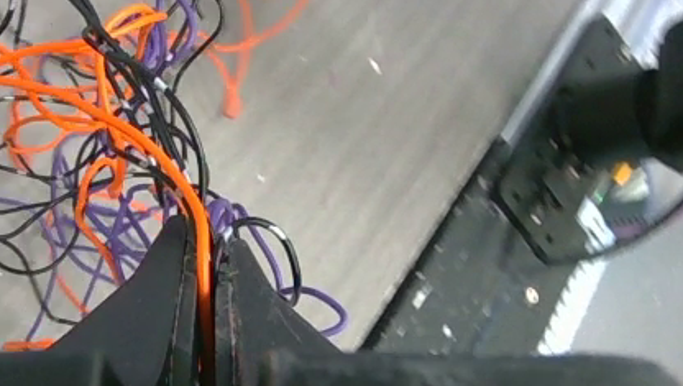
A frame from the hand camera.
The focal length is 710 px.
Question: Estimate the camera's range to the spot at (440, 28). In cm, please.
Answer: 48.1 cm

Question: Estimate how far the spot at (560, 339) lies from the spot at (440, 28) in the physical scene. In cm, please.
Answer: 22.5 cm

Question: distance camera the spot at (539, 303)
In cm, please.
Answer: 50.4 cm

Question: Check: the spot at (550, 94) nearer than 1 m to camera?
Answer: yes

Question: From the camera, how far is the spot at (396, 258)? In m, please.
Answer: 0.434 m

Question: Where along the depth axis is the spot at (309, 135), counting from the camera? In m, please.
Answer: 0.404 m

